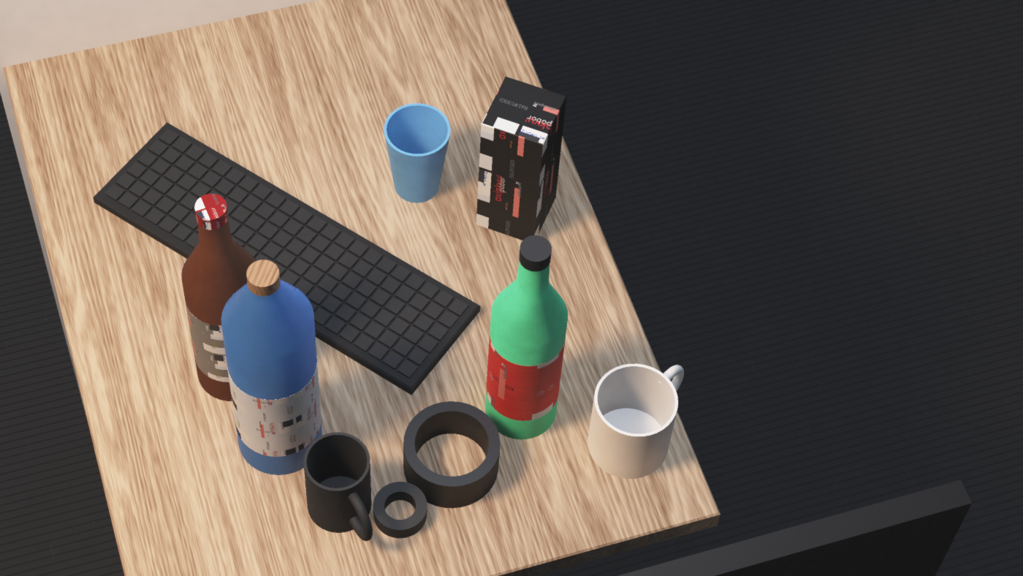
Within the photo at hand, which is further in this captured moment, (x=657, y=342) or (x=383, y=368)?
(x=657, y=342)

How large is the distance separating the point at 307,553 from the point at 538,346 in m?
0.32

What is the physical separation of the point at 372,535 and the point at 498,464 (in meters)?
0.16

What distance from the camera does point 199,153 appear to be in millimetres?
2308

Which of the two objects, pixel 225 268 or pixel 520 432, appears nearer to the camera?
pixel 225 268

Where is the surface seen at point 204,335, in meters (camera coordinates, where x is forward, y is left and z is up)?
(2.050, 0.308, -0.047)

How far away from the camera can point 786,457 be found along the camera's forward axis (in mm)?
3151

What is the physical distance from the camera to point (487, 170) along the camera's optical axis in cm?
220.0

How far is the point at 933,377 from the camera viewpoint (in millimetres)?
3241

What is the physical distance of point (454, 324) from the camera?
86.66 inches

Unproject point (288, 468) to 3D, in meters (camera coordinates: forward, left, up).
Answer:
(2.099, 0.229, -0.185)

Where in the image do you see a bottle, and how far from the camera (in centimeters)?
(526, 347), 198.9 centimeters

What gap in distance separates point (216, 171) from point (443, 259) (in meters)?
0.28

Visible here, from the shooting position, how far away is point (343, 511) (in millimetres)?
2036

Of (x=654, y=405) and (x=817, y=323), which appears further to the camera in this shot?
(x=817, y=323)

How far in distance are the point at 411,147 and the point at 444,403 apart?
341 mm

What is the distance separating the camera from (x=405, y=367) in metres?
2.17

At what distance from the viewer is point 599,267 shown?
226.7 cm
